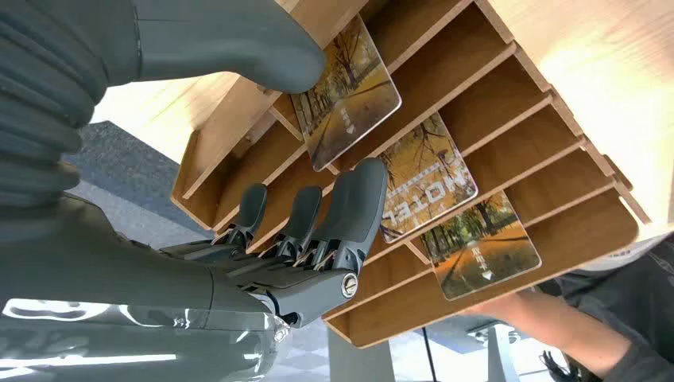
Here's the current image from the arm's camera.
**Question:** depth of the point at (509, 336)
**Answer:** 1001 mm

